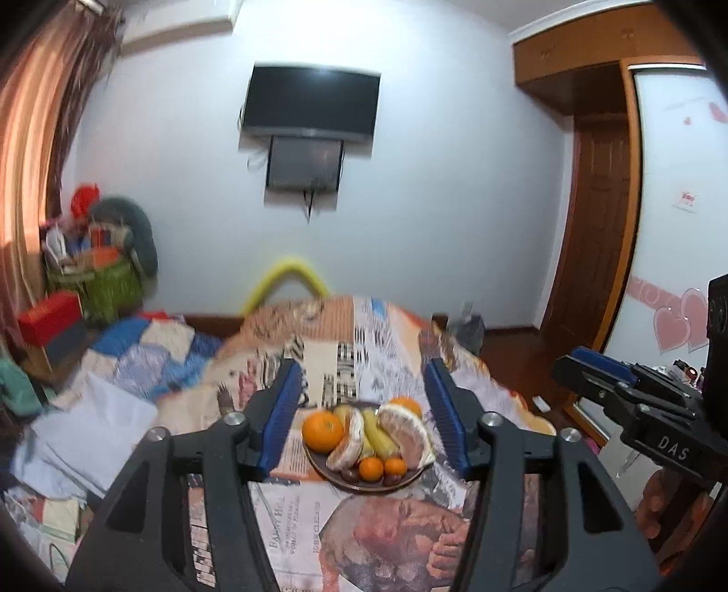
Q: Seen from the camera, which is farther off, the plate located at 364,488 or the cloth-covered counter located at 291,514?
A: It would be the plate.
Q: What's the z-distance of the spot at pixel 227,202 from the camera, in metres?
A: 1.378 m.
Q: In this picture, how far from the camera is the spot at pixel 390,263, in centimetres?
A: Maybe 173.4 cm.
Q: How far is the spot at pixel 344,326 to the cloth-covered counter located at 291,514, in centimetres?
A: Close to 55.0 cm.
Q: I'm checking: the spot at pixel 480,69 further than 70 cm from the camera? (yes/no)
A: yes
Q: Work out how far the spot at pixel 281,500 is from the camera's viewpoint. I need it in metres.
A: 0.275 m.
